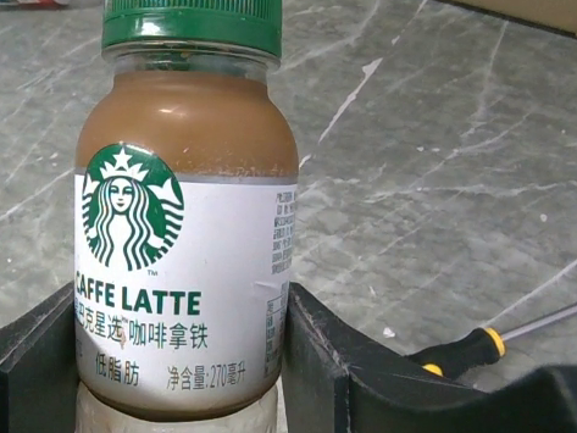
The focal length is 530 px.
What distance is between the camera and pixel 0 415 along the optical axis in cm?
7.6

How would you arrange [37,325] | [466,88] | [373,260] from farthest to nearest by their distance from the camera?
[466,88], [373,260], [37,325]

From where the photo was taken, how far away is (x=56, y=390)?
105 millimetres

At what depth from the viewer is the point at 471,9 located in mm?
481

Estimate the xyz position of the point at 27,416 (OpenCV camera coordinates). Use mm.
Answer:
(-46, 36, 87)

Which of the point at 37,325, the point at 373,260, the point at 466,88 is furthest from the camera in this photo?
the point at 466,88

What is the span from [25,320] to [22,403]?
0.075 feet

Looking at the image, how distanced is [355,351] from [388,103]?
1.205 feet

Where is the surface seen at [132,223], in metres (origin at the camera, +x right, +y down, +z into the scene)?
(-0.030, 0.001, 0.099)

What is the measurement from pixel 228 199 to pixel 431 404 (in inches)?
2.13

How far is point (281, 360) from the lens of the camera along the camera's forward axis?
0.12 m

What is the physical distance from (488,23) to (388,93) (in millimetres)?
109

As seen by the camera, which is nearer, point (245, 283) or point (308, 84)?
point (245, 283)

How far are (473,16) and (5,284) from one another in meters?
0.44

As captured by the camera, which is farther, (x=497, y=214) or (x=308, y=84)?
(x=308, y=84)

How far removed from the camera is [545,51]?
44.9 centimetres

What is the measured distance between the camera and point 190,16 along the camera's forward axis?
101 mm

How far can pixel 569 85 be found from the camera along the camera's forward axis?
43.0 centimetres

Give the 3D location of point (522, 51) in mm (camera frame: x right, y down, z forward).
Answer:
(182, -130, 452)

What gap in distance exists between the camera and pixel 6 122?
18.26 inches

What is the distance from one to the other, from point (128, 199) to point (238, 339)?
1.42 inches

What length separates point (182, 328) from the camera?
0.335 ft
